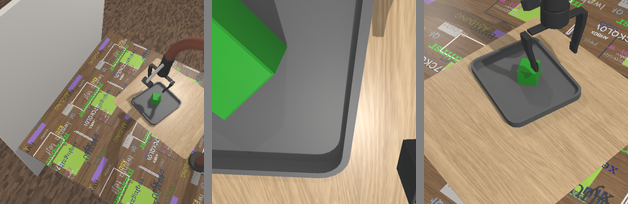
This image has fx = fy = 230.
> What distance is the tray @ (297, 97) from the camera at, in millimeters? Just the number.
167
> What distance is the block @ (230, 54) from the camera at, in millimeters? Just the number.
107
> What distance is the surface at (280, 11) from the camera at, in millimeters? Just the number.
136
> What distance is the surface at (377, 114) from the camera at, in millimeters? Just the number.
174
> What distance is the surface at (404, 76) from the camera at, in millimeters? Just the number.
156
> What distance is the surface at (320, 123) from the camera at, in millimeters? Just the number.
178
